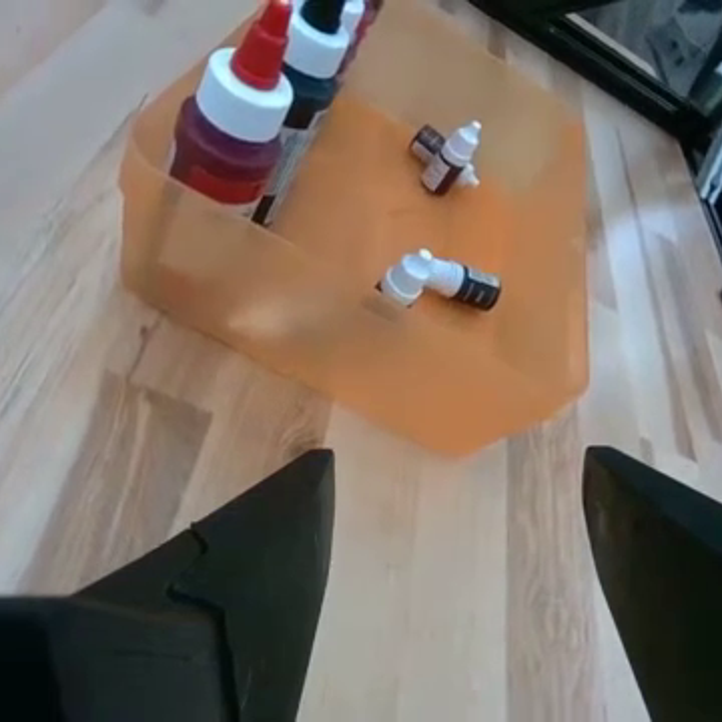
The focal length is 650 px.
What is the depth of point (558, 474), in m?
0.316
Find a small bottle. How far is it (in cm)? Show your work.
Pixel: (452, 159)
Edge pixels: (429, 191), (476, 123)
Apparent size = √((476 - 429)² + (191 - 123)²) = 83 px
Actual size ≈ 4.7 cm
Depth = focal length · actual size / apparent size = 650 · 4.7 / 83 = 36.8 cm
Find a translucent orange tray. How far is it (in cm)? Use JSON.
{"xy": [452, 372], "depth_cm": 24.0}
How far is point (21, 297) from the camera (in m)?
0.228
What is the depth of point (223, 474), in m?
0.229
